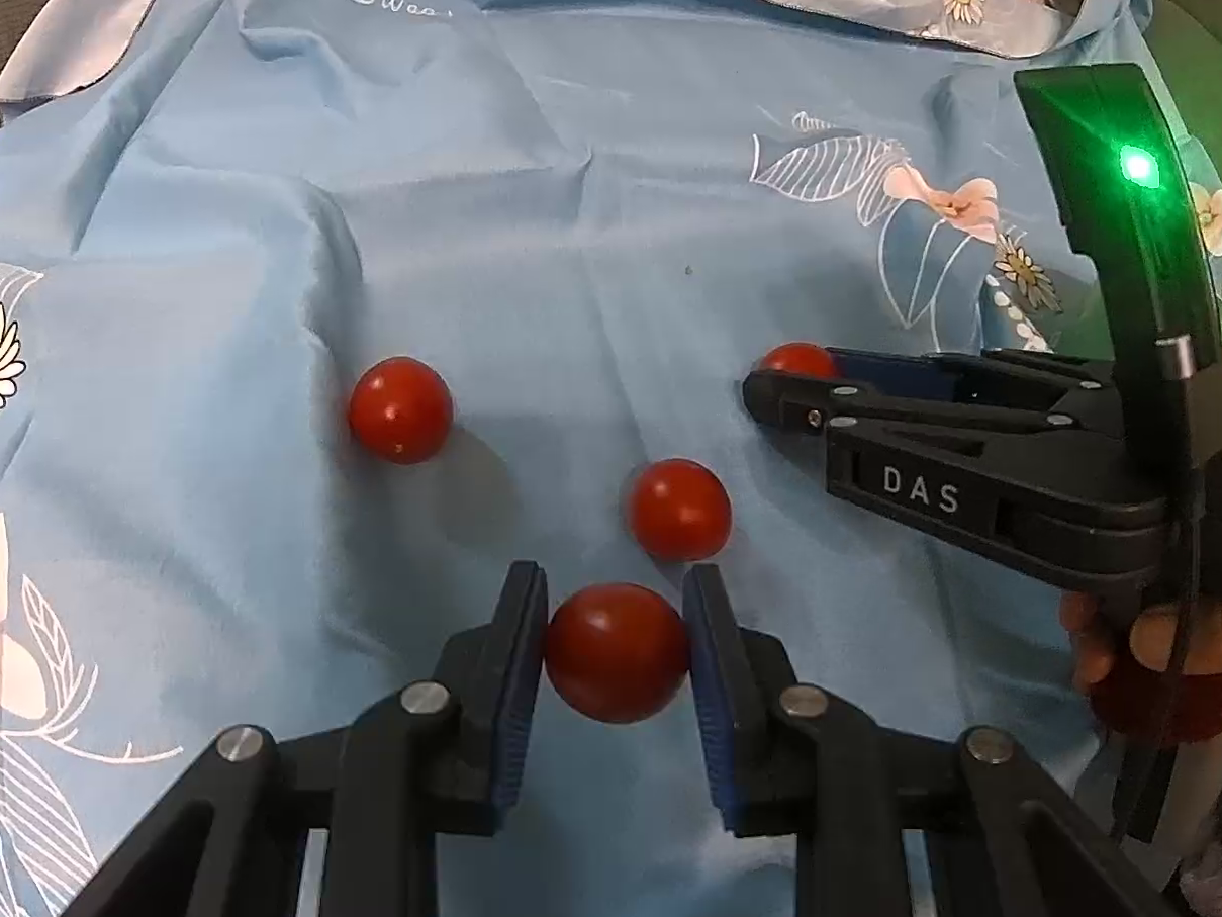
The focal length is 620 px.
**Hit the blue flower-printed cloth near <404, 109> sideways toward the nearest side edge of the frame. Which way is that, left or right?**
left

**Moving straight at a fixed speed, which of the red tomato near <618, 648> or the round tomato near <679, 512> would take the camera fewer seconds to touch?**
the red tomato

